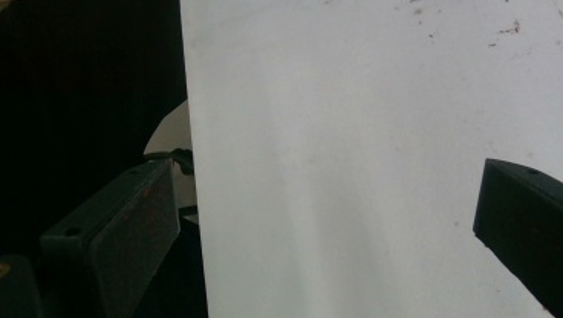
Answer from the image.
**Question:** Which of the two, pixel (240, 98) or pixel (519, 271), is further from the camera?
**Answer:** pixel (240, 98)

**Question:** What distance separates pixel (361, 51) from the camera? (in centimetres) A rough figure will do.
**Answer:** 24 cm

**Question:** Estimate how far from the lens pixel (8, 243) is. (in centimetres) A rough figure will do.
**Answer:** 29 cm

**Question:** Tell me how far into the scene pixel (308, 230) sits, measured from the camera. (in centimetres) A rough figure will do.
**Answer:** 22 cm

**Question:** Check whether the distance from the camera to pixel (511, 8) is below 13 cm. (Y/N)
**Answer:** N

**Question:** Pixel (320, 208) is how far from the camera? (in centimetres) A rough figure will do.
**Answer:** 22 cm

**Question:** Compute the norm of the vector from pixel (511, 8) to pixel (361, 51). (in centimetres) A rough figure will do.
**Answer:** 11 cm

